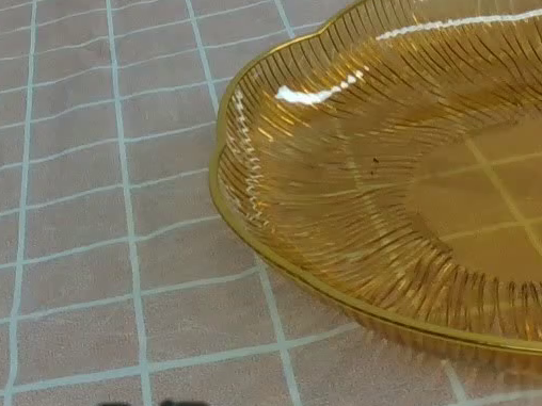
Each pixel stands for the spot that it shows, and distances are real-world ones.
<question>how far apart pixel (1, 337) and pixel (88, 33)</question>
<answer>approx. 24.0 cm</answer>
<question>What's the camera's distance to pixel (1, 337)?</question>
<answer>approx. 33.8 cm</answer>
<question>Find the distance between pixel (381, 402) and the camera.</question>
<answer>approx. 29.9 cm</answer>
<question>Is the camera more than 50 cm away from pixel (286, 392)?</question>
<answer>nope</answer>
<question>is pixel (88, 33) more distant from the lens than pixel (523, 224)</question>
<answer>yep</answer>
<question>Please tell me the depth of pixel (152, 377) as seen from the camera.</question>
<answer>approx. 31.6 cm</answer>
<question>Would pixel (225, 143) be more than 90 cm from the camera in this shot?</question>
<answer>nope</answer>
